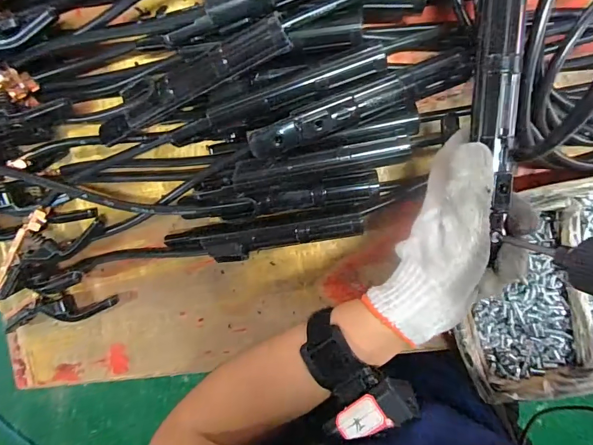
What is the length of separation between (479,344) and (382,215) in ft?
0.467

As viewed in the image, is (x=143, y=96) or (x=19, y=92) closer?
(x=143, y=96)

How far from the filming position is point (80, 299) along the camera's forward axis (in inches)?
16.23

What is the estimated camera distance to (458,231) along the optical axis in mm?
255

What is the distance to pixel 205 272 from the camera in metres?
0.403

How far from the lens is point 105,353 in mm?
418

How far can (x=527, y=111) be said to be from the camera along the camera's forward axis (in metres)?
0.284

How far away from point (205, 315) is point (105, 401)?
1.059 meters

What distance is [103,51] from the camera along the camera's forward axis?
1.221ft

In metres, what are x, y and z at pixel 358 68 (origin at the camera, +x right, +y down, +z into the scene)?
(0.051, -0.126, 0.315)

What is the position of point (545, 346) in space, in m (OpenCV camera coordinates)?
(0.226, 0.113, 0.348)

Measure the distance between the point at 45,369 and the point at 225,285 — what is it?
0.219 metres

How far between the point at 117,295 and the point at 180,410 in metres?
0.159

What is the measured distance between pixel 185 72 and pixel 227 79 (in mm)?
34

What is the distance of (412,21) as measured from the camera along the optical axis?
1.189ft

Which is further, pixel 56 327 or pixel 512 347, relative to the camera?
pixel 56 327

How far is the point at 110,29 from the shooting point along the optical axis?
14.08 inches

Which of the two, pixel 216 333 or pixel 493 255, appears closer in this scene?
pixel 493 255

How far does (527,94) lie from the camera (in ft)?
0.910

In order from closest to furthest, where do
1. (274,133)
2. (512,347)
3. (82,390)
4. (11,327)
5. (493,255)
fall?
(493,255) < (274,133) < (512,347) < (11,327) < (82,390)

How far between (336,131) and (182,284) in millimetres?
223

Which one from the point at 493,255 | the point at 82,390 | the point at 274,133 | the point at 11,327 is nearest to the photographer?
the point at 493,255

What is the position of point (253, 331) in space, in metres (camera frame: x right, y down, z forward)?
(-0.045, 0.112, 0.403)
